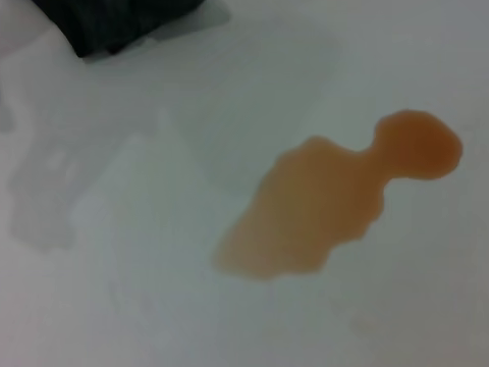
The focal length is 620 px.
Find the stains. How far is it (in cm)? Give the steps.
Location: (333, 197)
Opposite edges: (222, 269), (432, 115)
Apparent size = sqrt((432 - 222)**2 + (269 - 115)**2) = 260 px
Real size ~ 12.5 cm
Distance from the camera = focal length * real size / apparent size = 620 * 12.5 / 260 = 29.8 cm
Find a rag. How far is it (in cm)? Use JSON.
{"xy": [108, 3], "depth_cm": 31.7}
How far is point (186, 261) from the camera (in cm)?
27.7
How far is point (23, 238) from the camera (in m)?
0.289
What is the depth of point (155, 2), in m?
0.315
